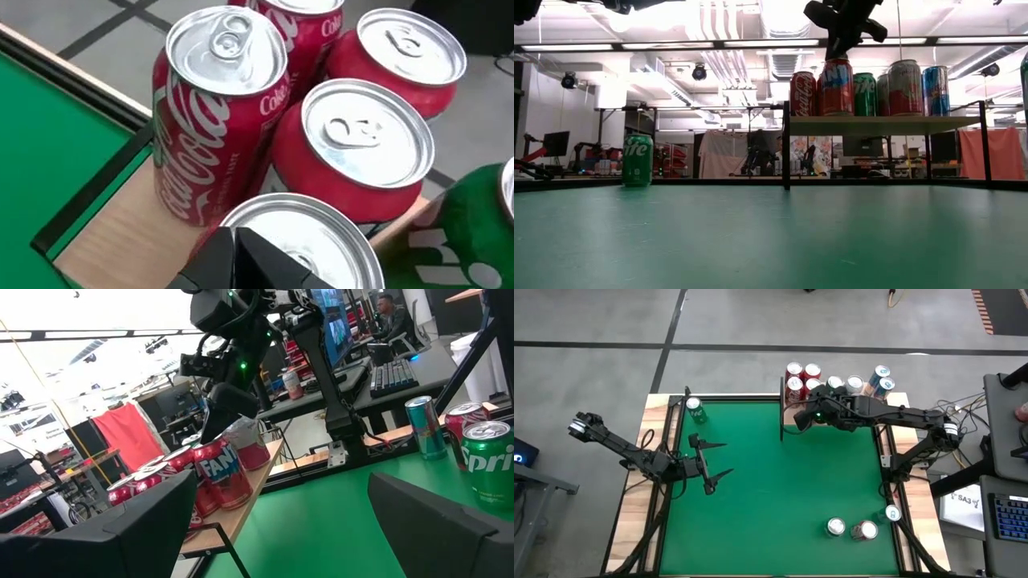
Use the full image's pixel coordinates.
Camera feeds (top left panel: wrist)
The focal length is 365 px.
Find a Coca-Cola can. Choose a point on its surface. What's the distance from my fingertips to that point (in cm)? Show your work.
Where the fingertips would meet: pixel (239, 244), depth ≈ 10.9 cm
Coca-Cola can: pixel (213, 109), depth ≈ 14.7 cm
Ahead = object depth - fingertip depth = 14.7 - 10.9 = 3.8 cm
Right of the fingertips ≈ -0.7 cm
Down from the fingertips ≈ -4.8 cm
Total distance = √(ahead² + right² + down²) = √(3.8² + (-0.7)² + (-4.8)²) = 6.2 cm
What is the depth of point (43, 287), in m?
0.352
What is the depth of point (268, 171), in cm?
15.7
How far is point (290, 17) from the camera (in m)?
0.176
